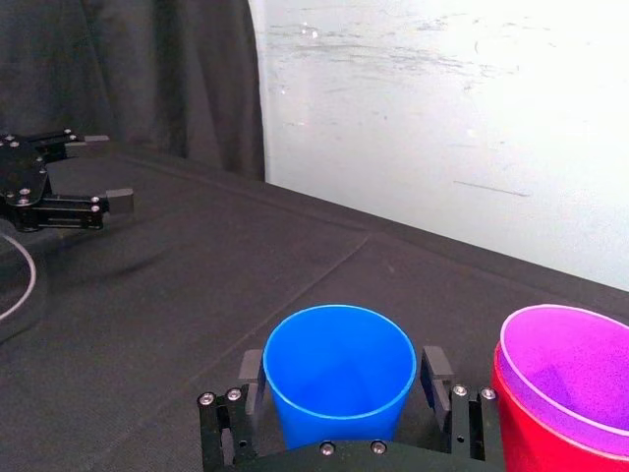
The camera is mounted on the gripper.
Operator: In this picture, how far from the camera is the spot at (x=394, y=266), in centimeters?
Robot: 36.8
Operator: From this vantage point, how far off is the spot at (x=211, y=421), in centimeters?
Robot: 14.5
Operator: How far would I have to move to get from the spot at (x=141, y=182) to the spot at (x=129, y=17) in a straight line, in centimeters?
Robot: 33.2
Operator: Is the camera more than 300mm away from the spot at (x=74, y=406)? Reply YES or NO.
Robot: NO.
